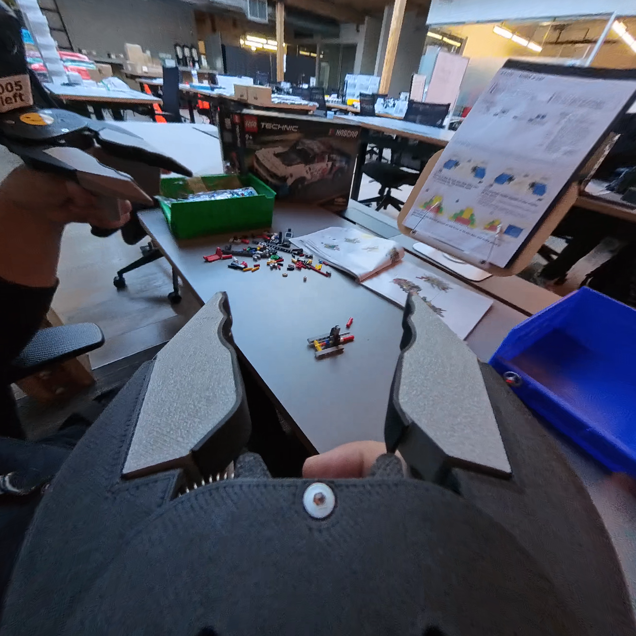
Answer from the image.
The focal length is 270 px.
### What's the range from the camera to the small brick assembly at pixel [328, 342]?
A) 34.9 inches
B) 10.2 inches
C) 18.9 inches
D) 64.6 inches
C)

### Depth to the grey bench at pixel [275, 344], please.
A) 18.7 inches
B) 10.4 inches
A)

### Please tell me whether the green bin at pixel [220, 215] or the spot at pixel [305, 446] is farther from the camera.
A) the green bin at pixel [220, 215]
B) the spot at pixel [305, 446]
A)

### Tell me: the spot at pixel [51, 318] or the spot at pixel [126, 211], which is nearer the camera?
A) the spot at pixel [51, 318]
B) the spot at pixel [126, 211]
B)

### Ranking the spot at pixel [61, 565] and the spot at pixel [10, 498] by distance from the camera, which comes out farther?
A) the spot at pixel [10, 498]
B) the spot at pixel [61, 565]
A)

